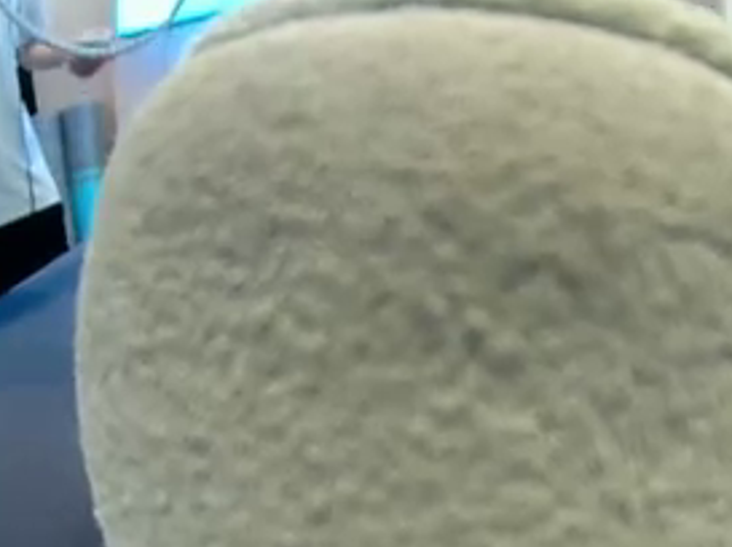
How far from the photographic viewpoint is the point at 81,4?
1879mm

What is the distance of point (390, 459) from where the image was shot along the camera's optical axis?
0.038 meters

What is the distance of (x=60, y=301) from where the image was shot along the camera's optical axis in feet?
1.294

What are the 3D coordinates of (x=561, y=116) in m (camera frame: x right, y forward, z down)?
(0.013, 0.037, -0.011)

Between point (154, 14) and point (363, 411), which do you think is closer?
point (363, 411)

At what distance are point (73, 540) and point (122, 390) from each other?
0.503 ft

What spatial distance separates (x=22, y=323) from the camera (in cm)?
35.9

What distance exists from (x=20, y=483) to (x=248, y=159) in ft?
0.696

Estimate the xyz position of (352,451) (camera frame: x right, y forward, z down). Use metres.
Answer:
(-0.001, 0.038, 0.012)

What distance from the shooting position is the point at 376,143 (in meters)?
0.039

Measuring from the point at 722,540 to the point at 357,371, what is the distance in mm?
31

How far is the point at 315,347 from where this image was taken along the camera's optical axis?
39mm

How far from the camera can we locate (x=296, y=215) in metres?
0.040

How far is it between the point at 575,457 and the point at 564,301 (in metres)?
0.011

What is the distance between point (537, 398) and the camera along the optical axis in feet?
0.118

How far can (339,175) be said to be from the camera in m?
0.039

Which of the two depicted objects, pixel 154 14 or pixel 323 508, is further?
pixel 154 14

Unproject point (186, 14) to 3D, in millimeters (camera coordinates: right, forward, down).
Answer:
(-631, 1707, -878)

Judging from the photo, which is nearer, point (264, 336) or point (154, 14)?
point (264, 336)

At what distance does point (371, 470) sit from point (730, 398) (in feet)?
0.088

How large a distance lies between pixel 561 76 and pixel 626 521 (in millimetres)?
33
